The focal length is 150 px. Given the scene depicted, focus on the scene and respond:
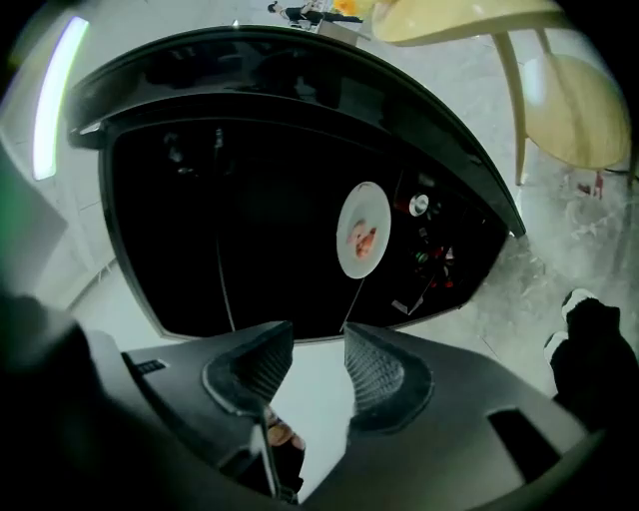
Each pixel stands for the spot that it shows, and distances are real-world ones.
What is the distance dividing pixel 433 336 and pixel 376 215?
36.66 inches

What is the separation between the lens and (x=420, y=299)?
1.266ft

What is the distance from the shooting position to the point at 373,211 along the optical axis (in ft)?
0.659

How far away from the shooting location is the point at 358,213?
242mm

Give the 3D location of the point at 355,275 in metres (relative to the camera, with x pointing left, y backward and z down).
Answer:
(-0.058, -0.227, 0.037)

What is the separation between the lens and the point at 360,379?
79 mm

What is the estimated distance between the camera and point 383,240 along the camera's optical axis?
177 millimetres

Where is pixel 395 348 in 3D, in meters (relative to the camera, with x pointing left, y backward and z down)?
(-0.036, -0.059, 0.045)

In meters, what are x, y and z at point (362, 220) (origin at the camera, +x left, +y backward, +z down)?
(-0.070, -0.230, -0.051)

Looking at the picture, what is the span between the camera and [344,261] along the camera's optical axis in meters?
0.271

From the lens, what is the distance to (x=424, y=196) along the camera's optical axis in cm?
30.0

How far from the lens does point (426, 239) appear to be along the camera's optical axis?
1.536 ft

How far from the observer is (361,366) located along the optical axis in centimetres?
7.8
